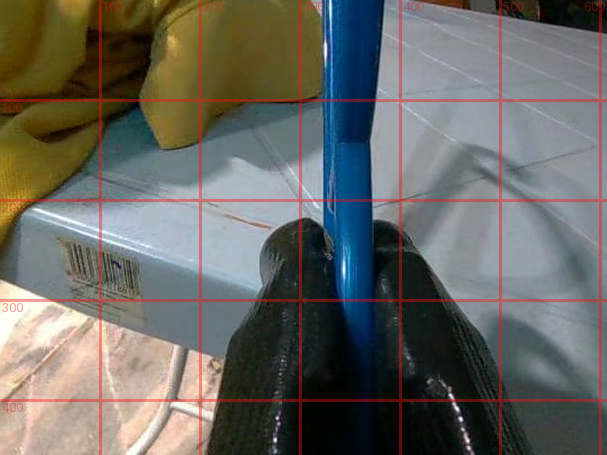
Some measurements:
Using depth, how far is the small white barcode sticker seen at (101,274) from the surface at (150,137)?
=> roughly 7.8 centimetres
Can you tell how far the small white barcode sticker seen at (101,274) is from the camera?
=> roughly 16.7 centimetres
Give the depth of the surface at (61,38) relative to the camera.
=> roughly 19.4 centimetres
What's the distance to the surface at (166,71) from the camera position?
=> roughly 21.1 centimetres
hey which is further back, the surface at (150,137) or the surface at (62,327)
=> the surface at (62,327)
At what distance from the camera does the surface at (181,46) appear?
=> roughly 21.2 centimetres
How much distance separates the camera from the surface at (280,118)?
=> roughly 25.4 centimetres
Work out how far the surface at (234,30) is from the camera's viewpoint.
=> roughly 23.0 centimetres
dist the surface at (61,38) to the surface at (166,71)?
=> roughly 4.4 centimetres
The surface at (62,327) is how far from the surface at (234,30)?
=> roughly 98.6 centimetres
